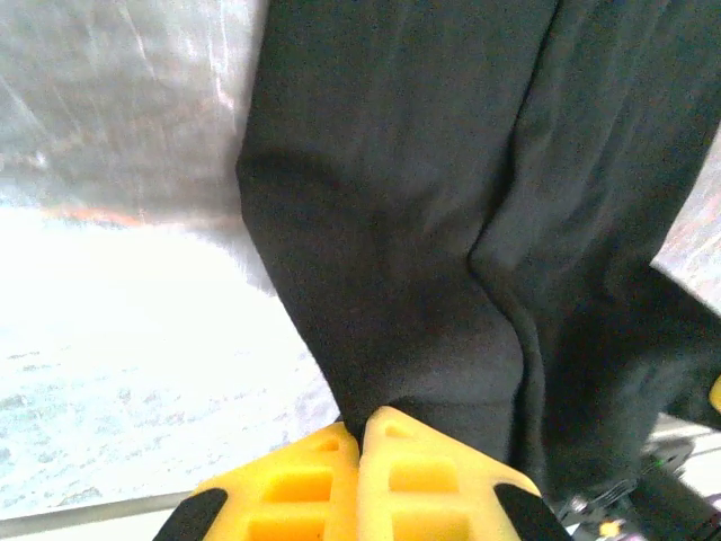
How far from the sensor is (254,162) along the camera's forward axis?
13.9cm

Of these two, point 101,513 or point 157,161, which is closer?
point 157,161

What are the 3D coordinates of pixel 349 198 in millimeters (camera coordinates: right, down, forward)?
(-2, -27, 164)

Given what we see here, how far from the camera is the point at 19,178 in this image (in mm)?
112

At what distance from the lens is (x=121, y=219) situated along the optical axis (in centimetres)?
12.7

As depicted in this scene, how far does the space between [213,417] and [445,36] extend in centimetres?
16.5

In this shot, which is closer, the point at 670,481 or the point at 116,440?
the point at 116,440

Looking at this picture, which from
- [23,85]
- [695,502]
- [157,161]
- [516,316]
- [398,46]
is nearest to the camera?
[23,85]

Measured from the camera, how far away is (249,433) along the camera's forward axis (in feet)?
0.602

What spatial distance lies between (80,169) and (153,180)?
1.8 cm

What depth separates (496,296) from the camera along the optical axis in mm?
217

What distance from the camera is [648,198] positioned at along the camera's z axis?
0.247m

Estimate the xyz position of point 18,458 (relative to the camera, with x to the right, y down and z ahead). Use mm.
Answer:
(-110, 61, 143)

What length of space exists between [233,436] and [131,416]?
42 millimetres

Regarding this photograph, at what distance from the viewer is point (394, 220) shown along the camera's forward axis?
180 mm

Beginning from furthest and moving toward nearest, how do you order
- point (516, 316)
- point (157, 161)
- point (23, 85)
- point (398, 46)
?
point (516, 316) > point (398, 46) > point (157, 161) > point (23, 85)

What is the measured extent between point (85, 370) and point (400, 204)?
0.414 ft

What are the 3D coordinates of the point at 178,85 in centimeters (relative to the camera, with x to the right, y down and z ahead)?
(-4.8, -5.1, 11.9)

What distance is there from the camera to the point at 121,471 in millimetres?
163

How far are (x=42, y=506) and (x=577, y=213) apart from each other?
26.5 centimetres

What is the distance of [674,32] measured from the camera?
0.684ft

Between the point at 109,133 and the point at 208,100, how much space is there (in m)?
0.028

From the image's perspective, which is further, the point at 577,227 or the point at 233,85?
the point at 577,227
